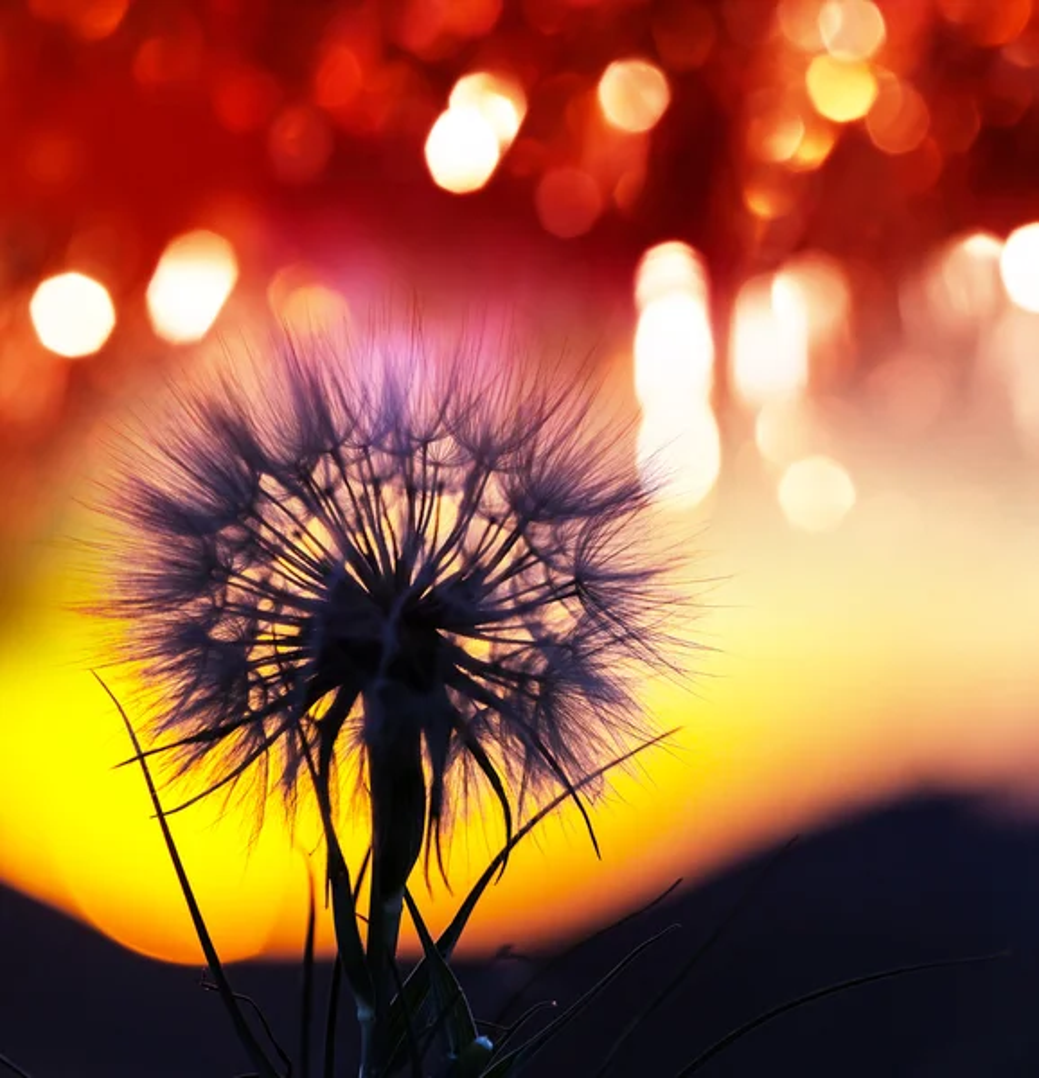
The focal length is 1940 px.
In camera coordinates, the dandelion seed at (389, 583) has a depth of 23.6 cm.
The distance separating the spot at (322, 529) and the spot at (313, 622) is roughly 1.6 cm.
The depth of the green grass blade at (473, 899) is 23.3 cm.
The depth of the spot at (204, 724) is 23.7 cm.
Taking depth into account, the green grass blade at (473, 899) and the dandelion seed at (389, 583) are 3.9 cm apart.
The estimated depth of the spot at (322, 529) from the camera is 24.2 cm.
